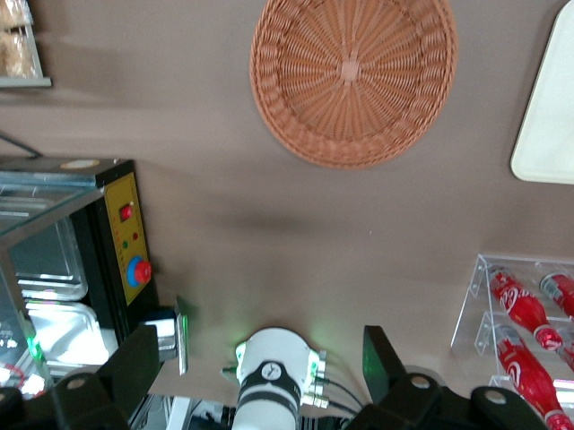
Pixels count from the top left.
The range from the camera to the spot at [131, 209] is 63.7 cm.
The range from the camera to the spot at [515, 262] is 64.1 cm.
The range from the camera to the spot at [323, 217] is 64.9 cm.
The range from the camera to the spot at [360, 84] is 54.6 cm.
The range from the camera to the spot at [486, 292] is 64.7 cm.
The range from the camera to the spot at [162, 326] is 71.7 cm.
